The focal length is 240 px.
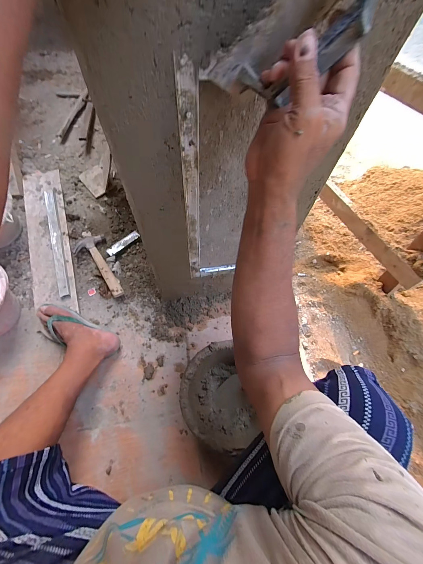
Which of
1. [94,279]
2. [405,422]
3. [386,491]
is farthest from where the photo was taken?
[94,279]

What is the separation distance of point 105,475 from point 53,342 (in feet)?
1.351

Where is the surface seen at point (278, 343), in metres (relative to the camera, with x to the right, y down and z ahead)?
(0.094, 0.087, 0.332)

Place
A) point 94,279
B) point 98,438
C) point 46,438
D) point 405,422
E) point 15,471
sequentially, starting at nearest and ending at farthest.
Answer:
point 405,422
point 15,471
point 46,438
point 98,438
point 94,279

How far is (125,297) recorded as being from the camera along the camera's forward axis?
2.736ft

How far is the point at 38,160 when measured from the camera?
3.448 feet

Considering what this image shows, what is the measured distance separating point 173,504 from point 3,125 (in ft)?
1.539

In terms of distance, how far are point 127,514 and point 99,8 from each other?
0.623 metres

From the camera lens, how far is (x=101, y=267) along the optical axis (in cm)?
82.7

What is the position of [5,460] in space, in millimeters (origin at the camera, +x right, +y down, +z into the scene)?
(-401, 346, 457)

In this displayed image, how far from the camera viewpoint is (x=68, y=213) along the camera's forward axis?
883mm

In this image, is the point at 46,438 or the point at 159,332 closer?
the point at 46,438

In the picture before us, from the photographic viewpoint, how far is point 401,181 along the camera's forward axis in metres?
1.026

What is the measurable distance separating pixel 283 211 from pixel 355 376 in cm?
27.4

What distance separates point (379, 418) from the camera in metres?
0.302

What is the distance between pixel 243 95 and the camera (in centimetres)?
33.9

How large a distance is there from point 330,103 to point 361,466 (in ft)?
1.128

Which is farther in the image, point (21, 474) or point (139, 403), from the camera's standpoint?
point (139, 403)

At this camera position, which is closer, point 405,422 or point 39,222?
point 405,422

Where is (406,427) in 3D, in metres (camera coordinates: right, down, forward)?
(0.254, 0.189, 0.306)

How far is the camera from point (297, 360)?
0.354 m

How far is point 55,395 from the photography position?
56.5cm

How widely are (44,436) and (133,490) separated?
27.7cm
